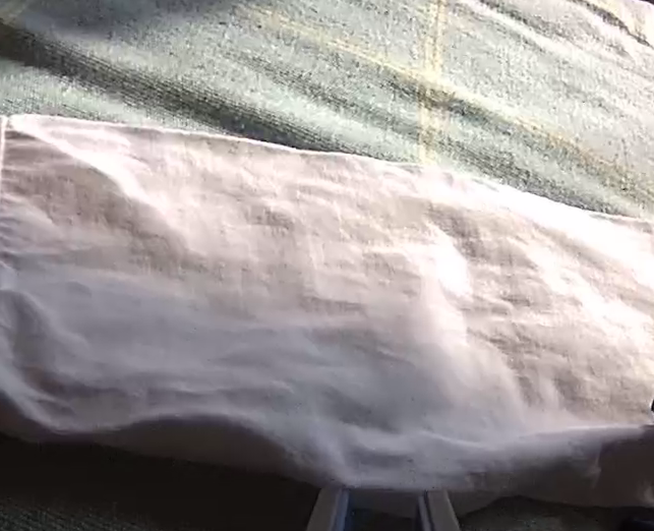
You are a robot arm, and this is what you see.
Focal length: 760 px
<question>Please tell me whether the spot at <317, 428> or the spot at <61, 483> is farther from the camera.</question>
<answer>The spot at <317, 428></answer>
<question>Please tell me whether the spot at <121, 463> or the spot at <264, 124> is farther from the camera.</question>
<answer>The spot at <264, 124></answer>
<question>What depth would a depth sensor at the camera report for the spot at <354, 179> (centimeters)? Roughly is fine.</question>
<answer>24 cm</answer>
